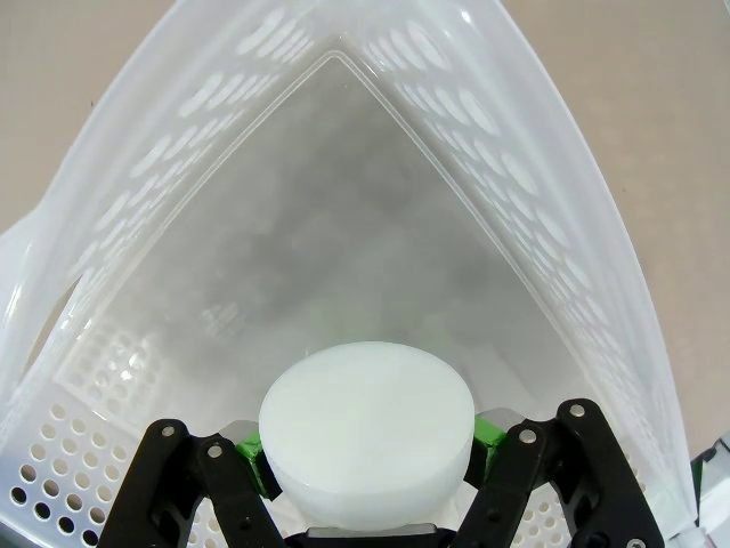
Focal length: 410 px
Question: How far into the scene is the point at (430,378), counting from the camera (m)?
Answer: Roughly 0.107 metres from the viewpoint.

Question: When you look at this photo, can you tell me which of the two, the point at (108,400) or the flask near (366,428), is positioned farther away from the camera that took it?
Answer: The point at (108,400) is the more distant one.

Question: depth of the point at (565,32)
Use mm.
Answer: I'd say 104 millimetres.

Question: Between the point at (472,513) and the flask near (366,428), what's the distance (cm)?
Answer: They're about 3.4 centimetres apart.

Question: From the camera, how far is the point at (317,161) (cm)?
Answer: I'd say 12.0 centimetres.

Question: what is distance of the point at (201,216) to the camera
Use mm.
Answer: That's 124 millimetres.

